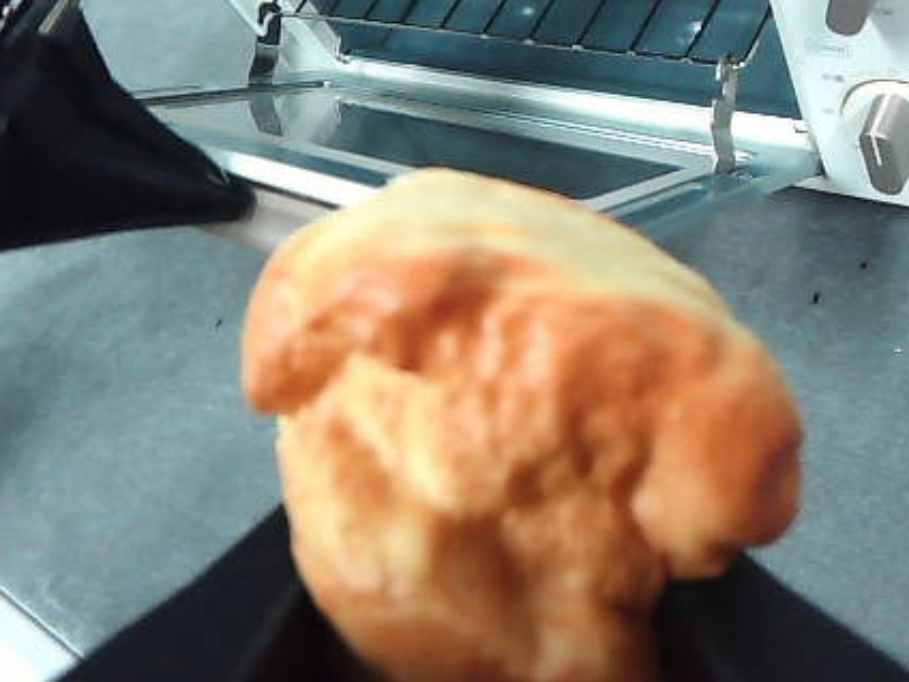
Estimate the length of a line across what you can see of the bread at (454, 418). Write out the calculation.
True size ~ 4.5 cm
Endpoints: (260, 275), (671, 578)
Size in pixels = sqrt((671 - 260)**2 + (578 - 275)**2) = 511 px
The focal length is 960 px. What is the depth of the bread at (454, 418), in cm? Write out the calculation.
Depth = focal length * true size / size in pixels = 960 * 4.5 / 511 = 8.5 cm
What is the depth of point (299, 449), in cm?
8.3
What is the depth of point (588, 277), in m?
0.087
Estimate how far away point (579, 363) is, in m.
0.079
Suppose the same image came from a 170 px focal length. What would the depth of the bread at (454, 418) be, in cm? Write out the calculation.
Depth = focal length * true size / size in pixels = 170 * 4.5 / 511 = 1.5 cm
